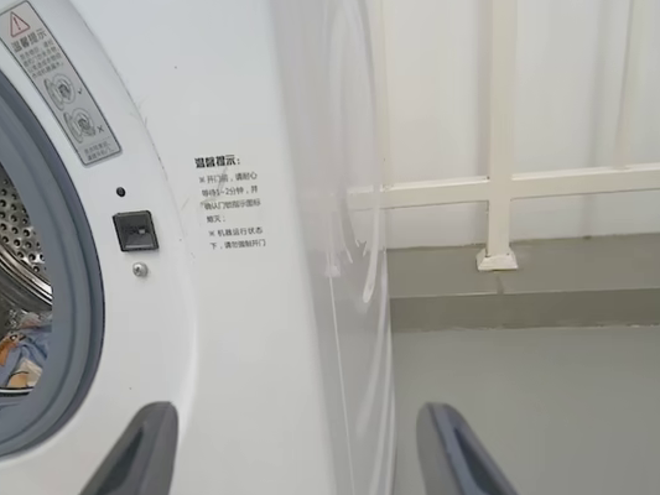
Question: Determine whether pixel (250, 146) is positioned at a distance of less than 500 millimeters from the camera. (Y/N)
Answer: Y

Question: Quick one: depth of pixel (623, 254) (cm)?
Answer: 116.2 centimeters

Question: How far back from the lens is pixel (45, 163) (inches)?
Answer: 12.1 inches

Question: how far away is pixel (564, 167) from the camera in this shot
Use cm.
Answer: 108.0 centimeters

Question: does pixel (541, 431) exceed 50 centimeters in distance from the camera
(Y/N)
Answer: Y

